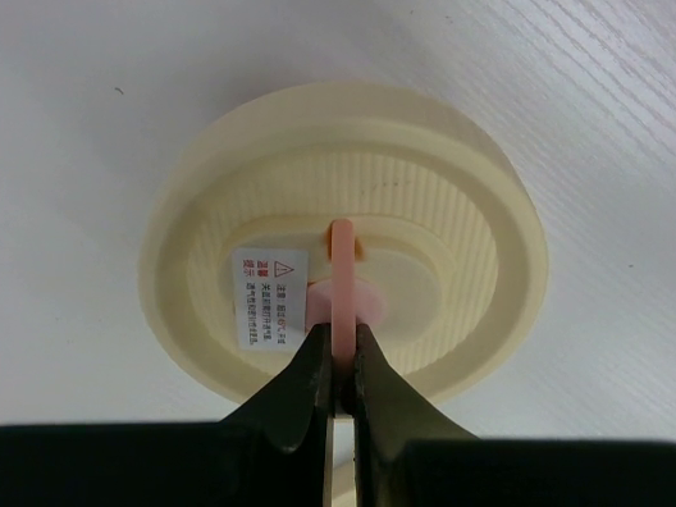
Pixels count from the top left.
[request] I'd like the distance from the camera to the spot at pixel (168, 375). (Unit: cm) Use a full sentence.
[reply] Relative to the camera, the spot at pixel (168, 375) sits at a depth of 25.6 cm.
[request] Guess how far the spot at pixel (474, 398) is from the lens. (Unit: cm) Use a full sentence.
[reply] The spot at pixel (474, 398) lies at roughly 25.4 cm from the camera.
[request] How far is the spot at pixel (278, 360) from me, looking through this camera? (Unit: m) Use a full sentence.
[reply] In camera coordinates, the spot at pixel (278, 360) has a depth of 0.161 m.
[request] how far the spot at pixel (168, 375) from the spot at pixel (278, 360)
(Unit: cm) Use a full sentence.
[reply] The actual distance between the spot at pixel (168, 375) and the spot at pixel (278, 360) is close to 12.0 cm.
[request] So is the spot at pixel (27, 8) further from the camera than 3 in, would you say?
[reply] yes
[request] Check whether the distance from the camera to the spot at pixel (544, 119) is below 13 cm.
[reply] no
